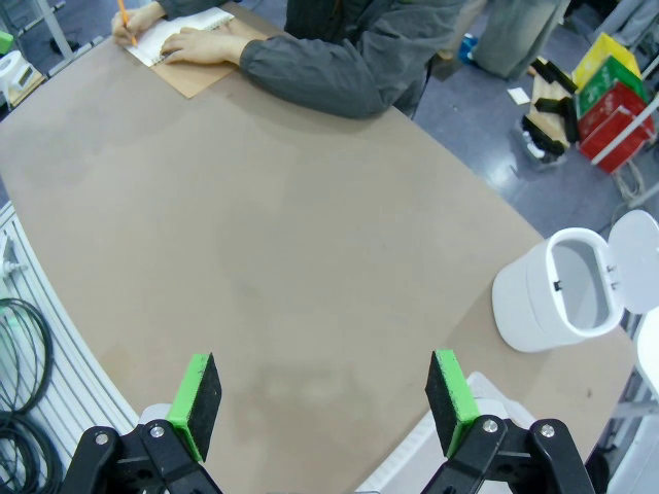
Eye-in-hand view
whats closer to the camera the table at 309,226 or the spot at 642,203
table at 309,226
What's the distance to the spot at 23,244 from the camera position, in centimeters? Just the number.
59.0
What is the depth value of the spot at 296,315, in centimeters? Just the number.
45.9
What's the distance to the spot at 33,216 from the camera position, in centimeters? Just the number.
46.6
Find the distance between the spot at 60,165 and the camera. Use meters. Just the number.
0.501
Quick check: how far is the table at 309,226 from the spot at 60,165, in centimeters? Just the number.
44.0
